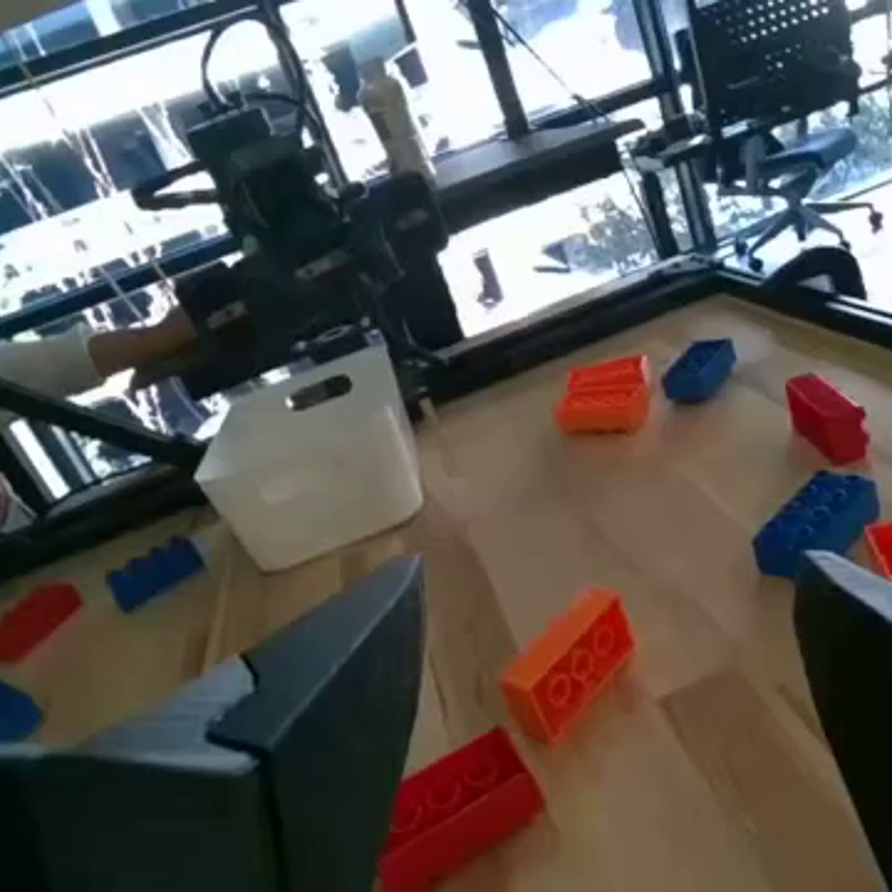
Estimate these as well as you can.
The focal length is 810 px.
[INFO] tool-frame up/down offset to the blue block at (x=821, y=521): down by 11.0 cm
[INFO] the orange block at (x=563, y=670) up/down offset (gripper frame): down by 15.0 cm
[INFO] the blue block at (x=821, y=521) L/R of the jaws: right
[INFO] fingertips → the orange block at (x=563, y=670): 24.2 cm
